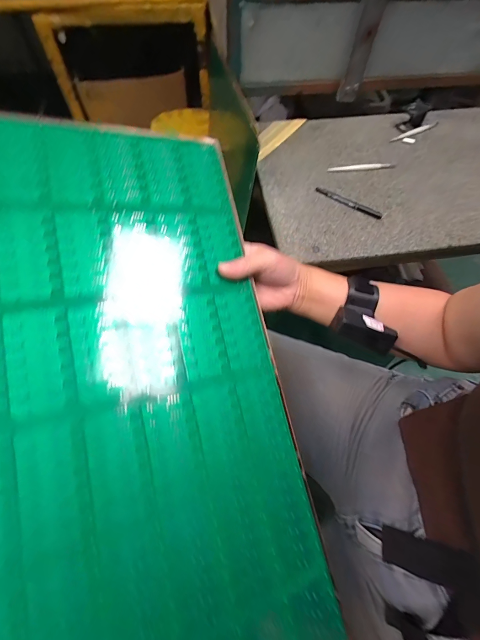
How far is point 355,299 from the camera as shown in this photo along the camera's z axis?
0.375 meters

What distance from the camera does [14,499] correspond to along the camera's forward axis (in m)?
0.215

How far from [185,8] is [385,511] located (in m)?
1.300

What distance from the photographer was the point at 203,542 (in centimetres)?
25.5

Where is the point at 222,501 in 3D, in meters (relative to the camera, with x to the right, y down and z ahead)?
(-0.014, 0.152, 0.270)

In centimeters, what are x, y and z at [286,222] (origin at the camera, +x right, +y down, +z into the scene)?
(8.8, -18.5, 61.4)

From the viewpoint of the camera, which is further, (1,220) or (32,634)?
(1,220)

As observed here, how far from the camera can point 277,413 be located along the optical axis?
0.315 meters

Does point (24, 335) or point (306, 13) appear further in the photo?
point (306, 13)

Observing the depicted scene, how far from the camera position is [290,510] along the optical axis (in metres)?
0.292

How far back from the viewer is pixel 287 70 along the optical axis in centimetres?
72.8

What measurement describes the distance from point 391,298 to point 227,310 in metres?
0.208

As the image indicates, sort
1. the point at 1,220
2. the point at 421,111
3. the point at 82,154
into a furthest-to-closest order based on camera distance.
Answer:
the point at 421,111 → the point at 82,154 → the point at 1,220

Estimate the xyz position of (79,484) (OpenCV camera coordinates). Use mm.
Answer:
(-117, 119, 234)

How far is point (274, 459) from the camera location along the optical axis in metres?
0.300

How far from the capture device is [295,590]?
27.1 centimetres

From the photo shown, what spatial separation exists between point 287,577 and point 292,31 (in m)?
0.905

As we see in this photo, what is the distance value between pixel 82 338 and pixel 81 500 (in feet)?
0.391

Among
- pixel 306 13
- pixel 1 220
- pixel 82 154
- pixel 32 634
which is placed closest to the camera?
pixel 32 634

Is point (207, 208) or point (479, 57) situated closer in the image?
point (207, 208)

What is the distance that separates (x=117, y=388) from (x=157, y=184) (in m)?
0.205

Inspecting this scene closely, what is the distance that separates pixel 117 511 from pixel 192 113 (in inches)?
44.77

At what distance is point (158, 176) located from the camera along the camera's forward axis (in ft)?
1.090
